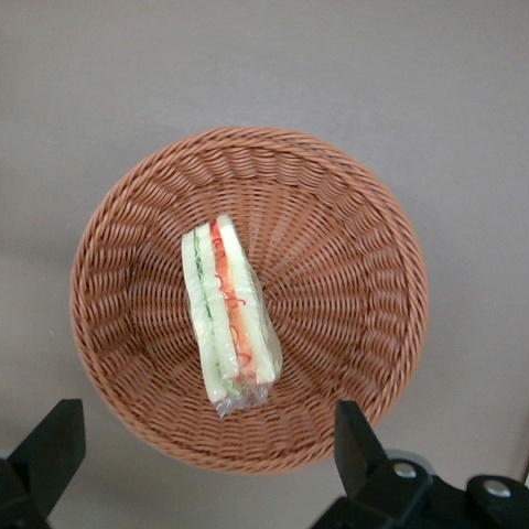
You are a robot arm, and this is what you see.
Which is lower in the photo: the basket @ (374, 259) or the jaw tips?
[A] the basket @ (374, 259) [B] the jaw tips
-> B
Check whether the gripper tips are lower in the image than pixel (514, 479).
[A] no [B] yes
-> A
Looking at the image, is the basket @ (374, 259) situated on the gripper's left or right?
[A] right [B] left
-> A
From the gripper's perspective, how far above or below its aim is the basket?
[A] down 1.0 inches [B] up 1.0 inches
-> B
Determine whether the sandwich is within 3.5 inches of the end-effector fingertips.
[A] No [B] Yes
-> A
